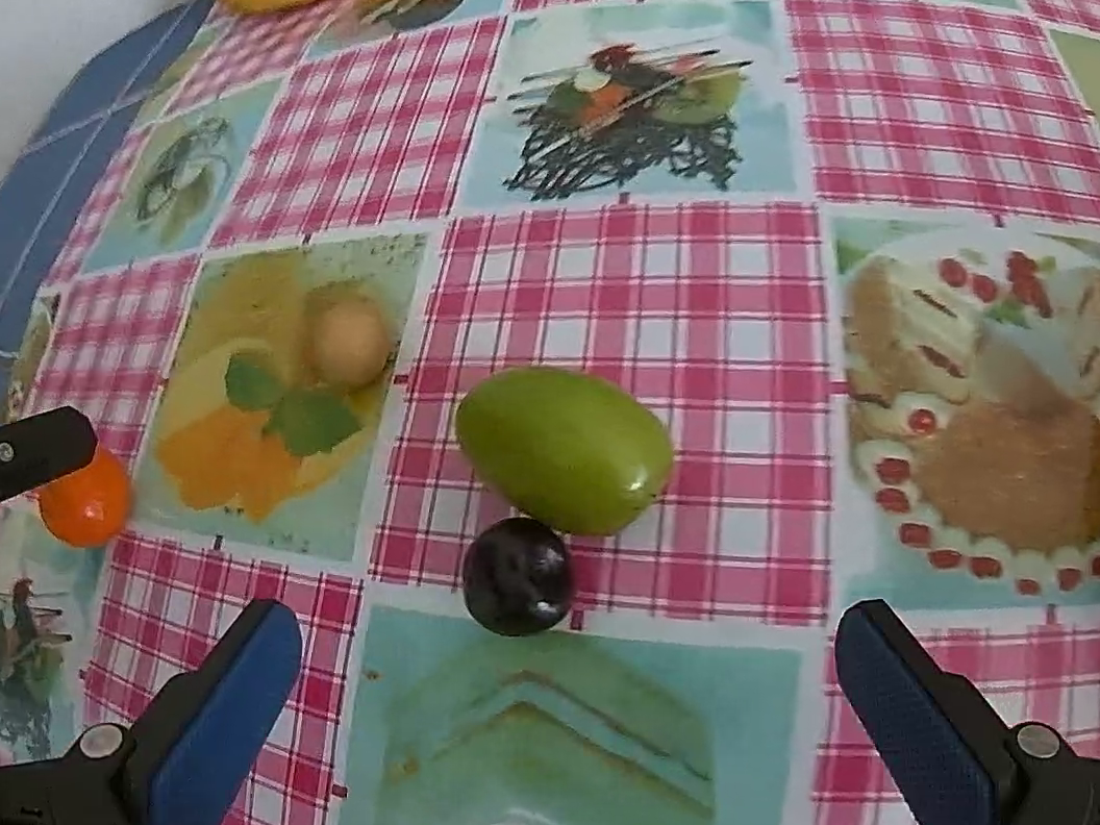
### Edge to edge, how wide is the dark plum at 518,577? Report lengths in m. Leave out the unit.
0.026

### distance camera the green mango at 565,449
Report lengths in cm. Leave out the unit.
13.7

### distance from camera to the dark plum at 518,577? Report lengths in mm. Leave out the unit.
139

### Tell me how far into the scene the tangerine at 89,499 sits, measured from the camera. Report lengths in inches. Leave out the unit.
7.2

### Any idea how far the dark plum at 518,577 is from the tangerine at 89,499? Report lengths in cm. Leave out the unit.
16.6

